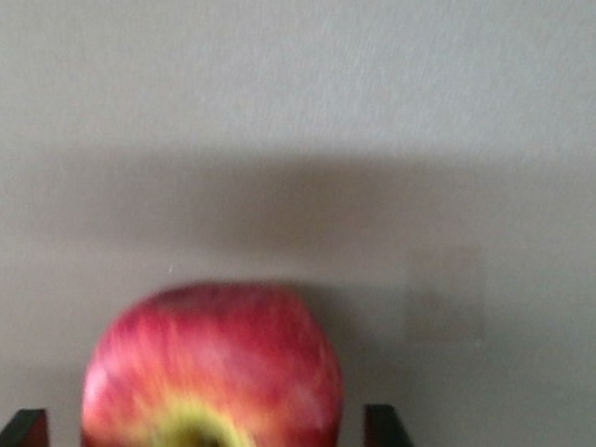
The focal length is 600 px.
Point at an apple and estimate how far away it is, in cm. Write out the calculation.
Location: (213, 382)
Endpoints: (83, 423), (339, 423)
Apparent span = 339 - 83 = 256 px
Physical span ≈ 5.9 cm
Distance from the camera = focal length · physical span / apparent span = 600 · 5.9 / 256 = 13.8 cm
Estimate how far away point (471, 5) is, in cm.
16.8
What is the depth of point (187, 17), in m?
0.180
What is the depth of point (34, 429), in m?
0.142
